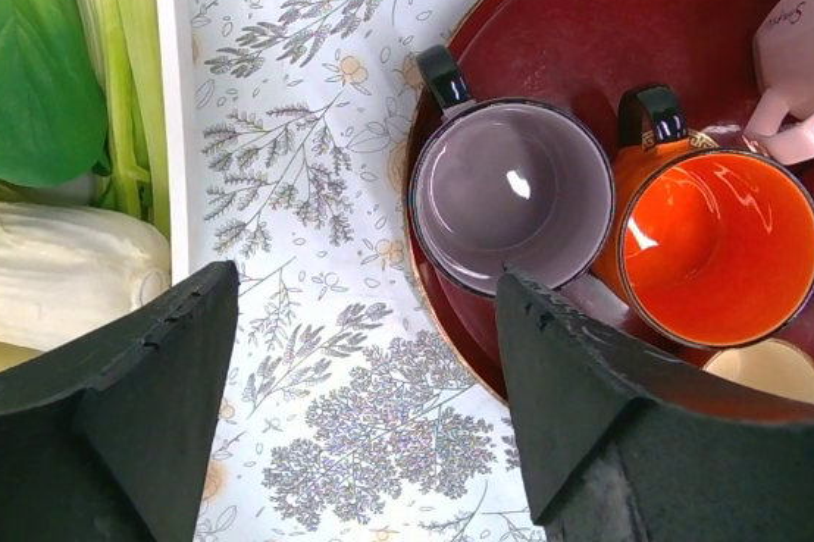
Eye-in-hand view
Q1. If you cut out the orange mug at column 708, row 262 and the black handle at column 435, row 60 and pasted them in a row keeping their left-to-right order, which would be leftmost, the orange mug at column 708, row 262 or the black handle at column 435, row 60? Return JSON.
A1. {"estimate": "the black handle"}

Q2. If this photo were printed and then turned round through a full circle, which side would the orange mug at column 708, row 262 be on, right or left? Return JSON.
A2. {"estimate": "right"}

